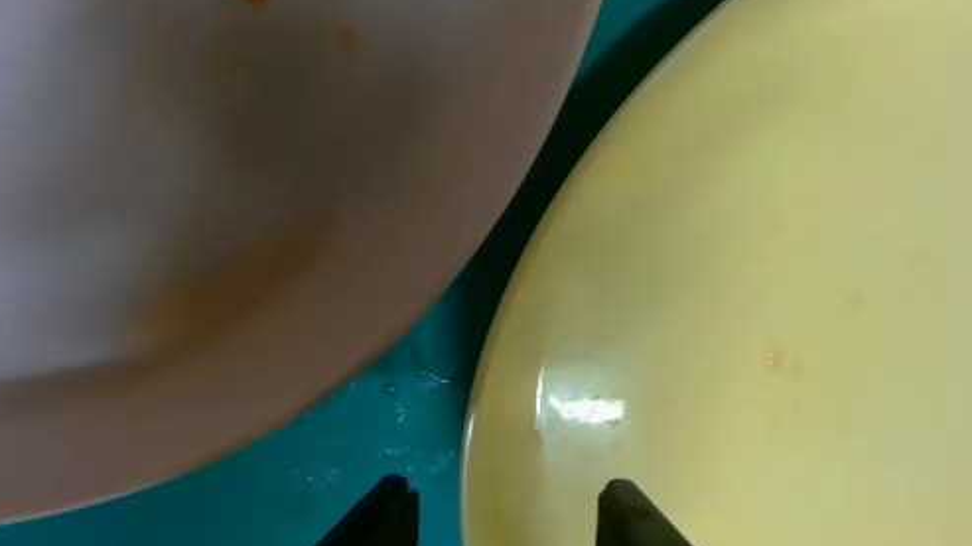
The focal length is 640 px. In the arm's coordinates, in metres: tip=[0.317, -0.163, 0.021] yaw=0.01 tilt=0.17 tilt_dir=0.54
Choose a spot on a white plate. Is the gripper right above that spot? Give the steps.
White plate: at (170, 182)
Going straight down, the gripper lands at: (492, 460)
Gap right in the picture ~ -0.048 m
Gap up in the picture ~ 0.045 m
Picture right, in the arm's axes = (cos(yaw), sin(yaw)) = (cos(0.01), sin(0.01)) = (1.000, 0.010)
Picture up, in the arm's axes = (-sin(yaw), cos(yaw)) = (-0.010, 1.000)
Move = gap right * picture right + gap up * picture up = -0.048 * (1.000, 0.010) + 0.045 * (-0.010, 1.000) = (-0.048, 0.045) m
Goal = tip + move = (0.317, -0.163) + (-0.048, 0.045) = (0.269, -0.118) m
Length of the move = sqrt((-0.048)**2 + 0.045**2) = 0.066 m
Lined up (within 0.02 m)? 0.066 >= 0.02, so no
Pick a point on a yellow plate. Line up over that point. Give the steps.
Yellow plate: at (821, 280)
Going straight down, the gripper lands at: (492, 460)
Gap right in the picture ~ 0.058 m
Gap up in the picture ~ 0.026 m
Picture right, in the arm's axes = (cos(yaw), sin(yaw)) = (cos(0.01), sin(0.01)) = (1.000, 0.010)
Picture up, in the arm's axes = (-sin(yaw), cos(yaw)) = (-0.010, 1.000)
Move = gap right * picture right + gap up * picture up = 0.058 * (1.000, 0.010) + 0.026 * (-0.010, 1.000) = (0.058, 0.027) m
Goal = tip + move = (0.317, -0.163) + (0.058, 0.027) = (0.375, -0.136) m
Length of the move = sqrt(0.058**2 + 0.027**2) = 0.064 m
Lined up already (within 0.02 m)? 0.064 >= 0.02, so no
